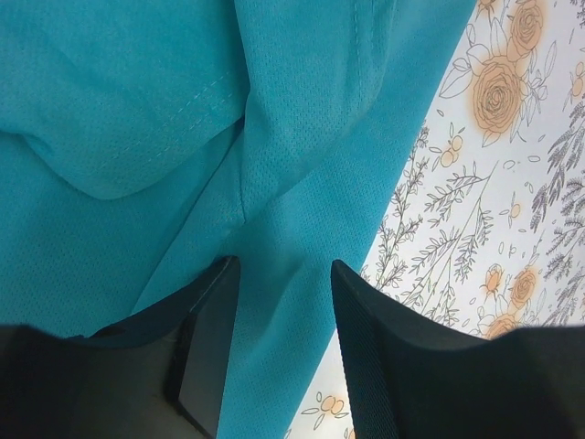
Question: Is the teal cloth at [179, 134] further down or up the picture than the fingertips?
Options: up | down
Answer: up

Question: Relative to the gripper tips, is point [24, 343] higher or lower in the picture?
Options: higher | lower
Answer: lower

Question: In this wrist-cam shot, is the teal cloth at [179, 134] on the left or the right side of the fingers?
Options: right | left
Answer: left

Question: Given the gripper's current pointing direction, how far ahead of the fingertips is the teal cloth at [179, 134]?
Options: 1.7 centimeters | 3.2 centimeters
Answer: 1.7 centimeters

